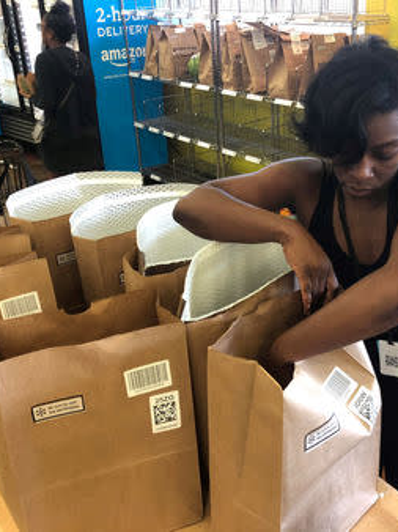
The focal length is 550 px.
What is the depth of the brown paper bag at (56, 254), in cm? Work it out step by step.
Edge pixels: (51, 218), (69, 312)
True size ≈ 22.2 cm
Apparent size = √((69 − 51)² + (312 − 218)²) = 96 px
Distance from the camera = focal length × true size / apparent size = 550 × 22.2 / 96 = 127.2 cm
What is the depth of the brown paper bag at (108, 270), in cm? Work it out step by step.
Edge pixels: (134, 229), (87, 301)
True size ≈ 18.1 cm
Apparent size = √((134 − 87)² + (301 − 229)²) = 86 px
Distance from the camera = focal length × true size / apparent size = 550 × 18.1 / 86 = 115.8 cm
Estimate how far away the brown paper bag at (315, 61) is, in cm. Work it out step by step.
Edge pixels: (348, 35), (298, 95)
True size ≈ 46.2 cm
Apparent size = √((348 − 298)² + (95 − 35)²) = 78 px
Distance from the camera = focal length × true size / apparent size = 550 × 46.2 / 78 = 325.8 cm
